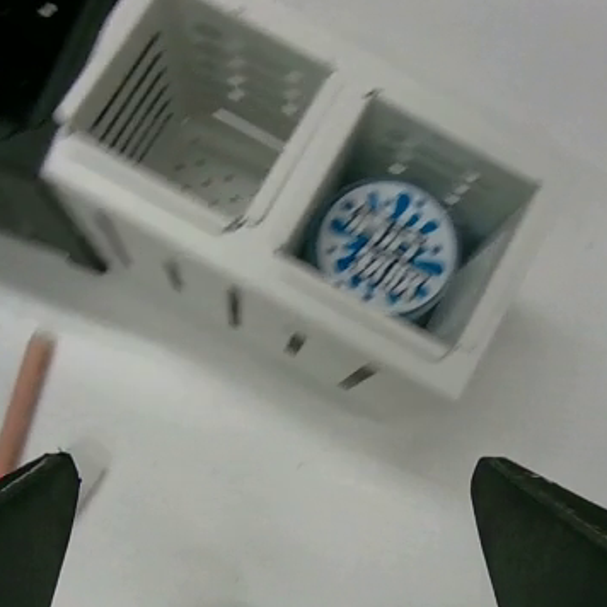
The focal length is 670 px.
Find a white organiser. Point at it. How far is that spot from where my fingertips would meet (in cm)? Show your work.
Where the fingertips would meet: pixel (270, 469), depth ≈ 14.9 cm
White organiser: pixel (213, 118), depth ≈ 34.3 cm
Forward = object depth - fingertip depth = 34.3 - 14.9 = 19.4 cm
Right of the fingertips ≈ -2.9 cm
Down from the fingertips ≈ -15.3 cm
Straight-line distance = sqrt(forward^2 + right^2 + down^2) = sqrt(19.4^2 + (-2.9)^2 + (-15.3)^2) = 24.9 cm
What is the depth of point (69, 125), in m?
0.248
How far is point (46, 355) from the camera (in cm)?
36.2
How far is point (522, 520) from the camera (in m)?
0.118
